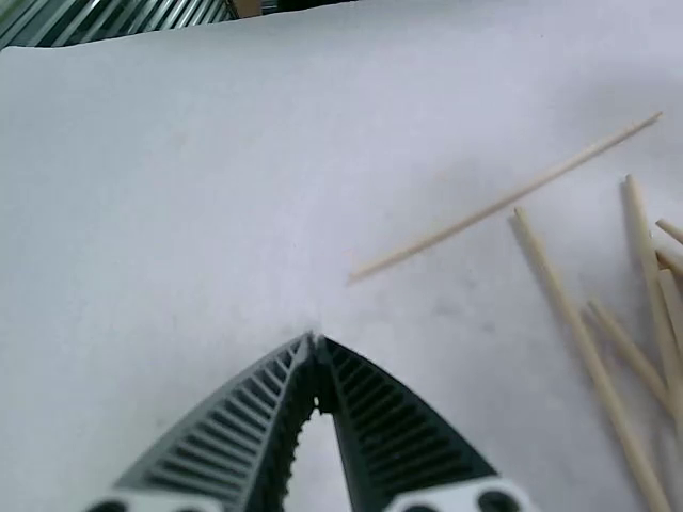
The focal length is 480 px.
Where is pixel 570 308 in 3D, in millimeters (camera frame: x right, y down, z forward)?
(95, 21, 201)

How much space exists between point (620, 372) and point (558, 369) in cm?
2.2

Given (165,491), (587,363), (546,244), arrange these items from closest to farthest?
(165,491)
(587,363)
(546,244)

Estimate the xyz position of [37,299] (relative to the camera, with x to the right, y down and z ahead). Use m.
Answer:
(-0.172, 0.024, 0.274)

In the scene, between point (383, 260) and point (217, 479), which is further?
point (383, 260)

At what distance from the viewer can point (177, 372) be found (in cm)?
22.6

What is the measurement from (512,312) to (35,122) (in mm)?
390

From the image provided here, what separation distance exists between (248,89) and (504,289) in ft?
0.782

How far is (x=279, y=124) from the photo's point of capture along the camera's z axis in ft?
1.049

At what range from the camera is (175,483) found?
8.0cm

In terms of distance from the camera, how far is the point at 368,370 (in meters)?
0.119

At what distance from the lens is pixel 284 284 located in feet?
0.796

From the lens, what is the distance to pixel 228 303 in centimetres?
24.3

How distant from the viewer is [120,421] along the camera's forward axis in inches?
8.60

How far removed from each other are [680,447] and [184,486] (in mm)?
168

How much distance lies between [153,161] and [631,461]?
0.308 metres

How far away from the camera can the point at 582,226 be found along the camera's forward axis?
22.5cm

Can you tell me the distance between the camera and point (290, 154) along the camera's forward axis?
30.0 centimetres

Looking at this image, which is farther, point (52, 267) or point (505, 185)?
point (52, 267)

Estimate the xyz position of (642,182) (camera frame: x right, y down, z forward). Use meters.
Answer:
(0.144, -0.036, 0.232)

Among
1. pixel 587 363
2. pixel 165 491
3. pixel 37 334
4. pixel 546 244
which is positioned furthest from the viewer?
pixel 37 334

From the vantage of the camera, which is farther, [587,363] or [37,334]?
[37,334]
